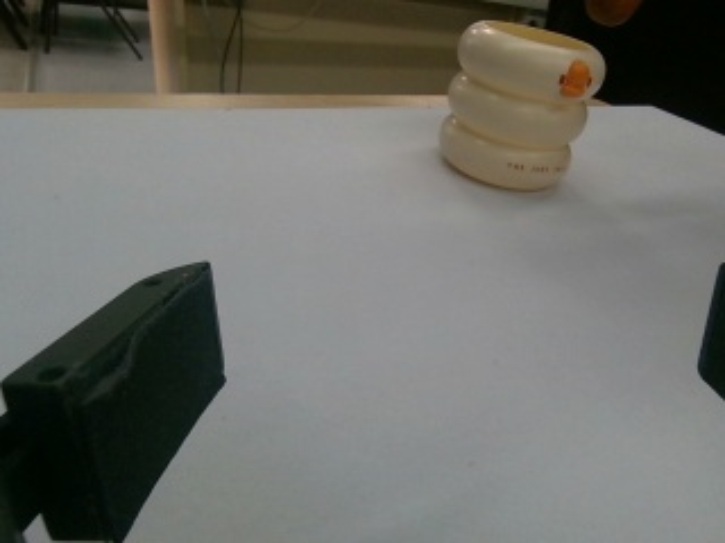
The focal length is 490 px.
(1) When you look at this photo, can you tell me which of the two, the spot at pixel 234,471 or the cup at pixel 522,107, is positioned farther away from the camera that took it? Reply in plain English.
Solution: Of the spot at pixel 234,471 and the cup at pixel 522,107, the camera is farther from the cup at pixel 522,107.
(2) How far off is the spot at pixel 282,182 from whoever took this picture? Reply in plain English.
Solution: The depth of the spot at pixel 282,182 is 31.7 cm.
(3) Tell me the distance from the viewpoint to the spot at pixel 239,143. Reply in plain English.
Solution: In this image, the depth of the spot at pixel 239,143 is roughly 35.8 cm.
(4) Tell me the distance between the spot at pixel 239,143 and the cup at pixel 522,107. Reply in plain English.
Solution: The spot at pixel 239,143 and the cup at pixel 522,107 sit about 19.8 cm from each other.
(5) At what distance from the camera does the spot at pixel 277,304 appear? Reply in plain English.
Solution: The camera is separated from the spot at pixel 277,304 by 22.0 cm.
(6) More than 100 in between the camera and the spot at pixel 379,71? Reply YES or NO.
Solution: NO
